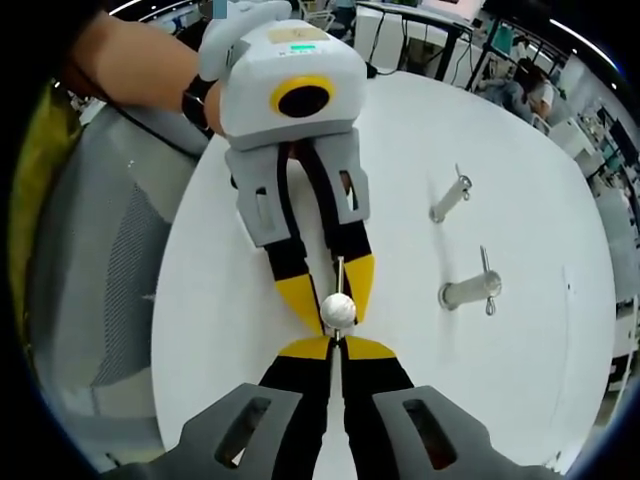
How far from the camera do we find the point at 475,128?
11.04 inches

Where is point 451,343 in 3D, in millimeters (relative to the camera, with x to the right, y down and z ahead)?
(113, 93, 158)

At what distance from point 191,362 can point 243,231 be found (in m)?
0.14

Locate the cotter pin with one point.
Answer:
[338,275]

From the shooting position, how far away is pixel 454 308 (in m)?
0.17

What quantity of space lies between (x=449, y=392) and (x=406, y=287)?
117 millimetres

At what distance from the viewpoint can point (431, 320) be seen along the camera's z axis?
167mm

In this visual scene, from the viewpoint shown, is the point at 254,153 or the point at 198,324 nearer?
the point at 254,153

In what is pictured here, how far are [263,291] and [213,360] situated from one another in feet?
0.27

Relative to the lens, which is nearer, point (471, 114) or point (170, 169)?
point (170, 169)

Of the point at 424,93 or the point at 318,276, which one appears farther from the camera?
the point at 424,93

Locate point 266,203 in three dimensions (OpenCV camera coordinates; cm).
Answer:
(-3.8, -2.4, 12.1)

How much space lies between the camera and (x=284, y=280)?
0.392 feet

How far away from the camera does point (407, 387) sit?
0.07m

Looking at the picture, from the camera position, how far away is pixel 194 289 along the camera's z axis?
0.562 feet

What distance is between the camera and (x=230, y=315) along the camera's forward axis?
16.5cm

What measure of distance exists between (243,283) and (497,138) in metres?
0.48

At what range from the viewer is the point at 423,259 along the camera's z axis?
188mm
